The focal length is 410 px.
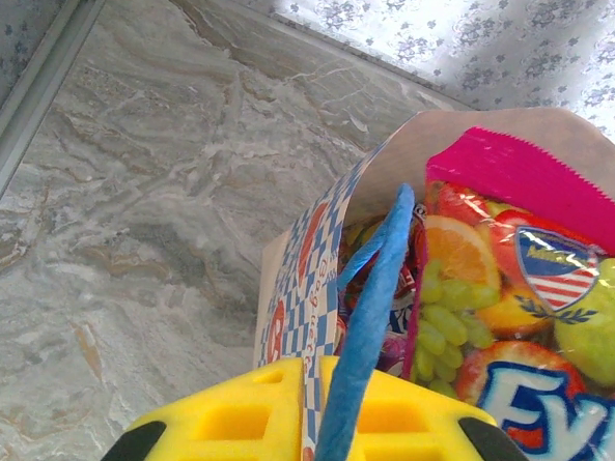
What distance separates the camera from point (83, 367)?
1.122 feet

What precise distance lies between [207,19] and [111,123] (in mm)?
197

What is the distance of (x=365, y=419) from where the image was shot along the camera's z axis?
7.0 centimetres

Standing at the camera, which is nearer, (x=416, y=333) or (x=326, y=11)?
(x=416, y=333)

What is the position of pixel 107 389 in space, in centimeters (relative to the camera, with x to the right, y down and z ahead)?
(-17.0, 13.5, 34.3)

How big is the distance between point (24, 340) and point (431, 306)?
0.342 metres

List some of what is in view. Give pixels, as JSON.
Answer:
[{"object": "blue cord handle", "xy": [365, 323]}]

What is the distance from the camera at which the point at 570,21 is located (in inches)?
19.84

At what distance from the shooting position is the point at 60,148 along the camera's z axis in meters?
0.392

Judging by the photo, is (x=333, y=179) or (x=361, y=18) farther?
(x=361, y=18)

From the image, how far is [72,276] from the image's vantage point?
0.360 meters

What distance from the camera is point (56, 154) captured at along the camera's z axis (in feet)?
1.274

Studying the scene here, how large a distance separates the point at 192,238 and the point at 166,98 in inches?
6.53

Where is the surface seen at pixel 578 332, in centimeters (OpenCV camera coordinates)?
(8.7, 3.3, 13.0)

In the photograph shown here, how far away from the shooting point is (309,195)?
477mm

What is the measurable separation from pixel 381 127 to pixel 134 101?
1.021 ft

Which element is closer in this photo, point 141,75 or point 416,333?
point 416,333

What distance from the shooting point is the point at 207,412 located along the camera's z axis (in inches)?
2.68
